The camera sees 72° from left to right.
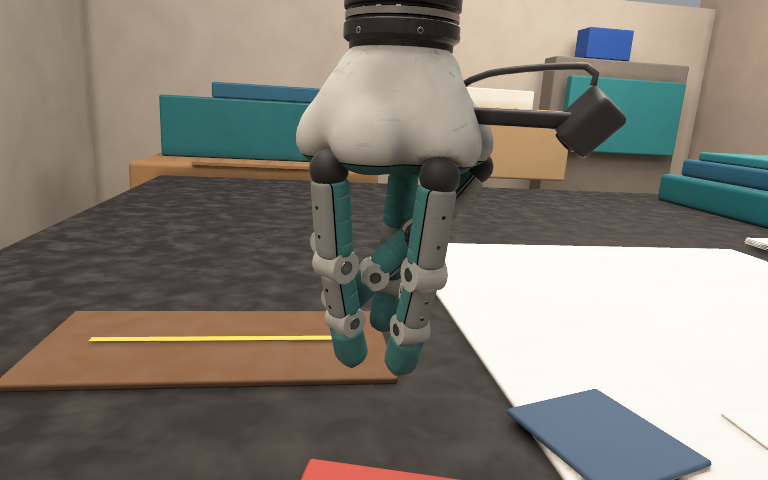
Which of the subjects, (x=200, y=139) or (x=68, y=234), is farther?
(x=200, y=139)

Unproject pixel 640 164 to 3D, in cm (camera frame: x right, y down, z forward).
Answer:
(149.3, -44.0, 305.2)

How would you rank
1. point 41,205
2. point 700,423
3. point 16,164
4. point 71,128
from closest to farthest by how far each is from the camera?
point 700,423 < point 16,164 < point 41,205 < point 71,128

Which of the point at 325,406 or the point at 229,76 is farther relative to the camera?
the point at 229,76

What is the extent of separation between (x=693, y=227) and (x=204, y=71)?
240.7 cm

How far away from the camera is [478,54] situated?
2.965m

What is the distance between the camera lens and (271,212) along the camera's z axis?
1328 mm

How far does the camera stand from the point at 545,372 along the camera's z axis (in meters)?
0.553

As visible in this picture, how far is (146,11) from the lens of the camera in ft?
8.788

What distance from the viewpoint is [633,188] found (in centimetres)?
308.3

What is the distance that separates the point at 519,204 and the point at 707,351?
3.542 feet

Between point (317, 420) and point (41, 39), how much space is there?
97.61 inches

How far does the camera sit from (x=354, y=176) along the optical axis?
6.501 feet

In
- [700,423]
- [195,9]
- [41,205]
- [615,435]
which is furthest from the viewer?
[195,9]

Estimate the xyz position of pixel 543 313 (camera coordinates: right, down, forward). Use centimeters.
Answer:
(22.0, 10.1, 72.2)

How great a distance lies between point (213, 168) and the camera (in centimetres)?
190.3

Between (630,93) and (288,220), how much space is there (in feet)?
7.812

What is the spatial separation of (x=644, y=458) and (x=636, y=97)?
289.6 cm

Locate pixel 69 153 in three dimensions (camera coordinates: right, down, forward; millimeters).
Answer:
(-1513, -416, 2522)

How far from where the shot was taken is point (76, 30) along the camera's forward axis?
2569 mm

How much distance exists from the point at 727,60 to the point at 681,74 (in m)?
0.311

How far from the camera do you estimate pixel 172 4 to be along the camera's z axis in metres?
2.687
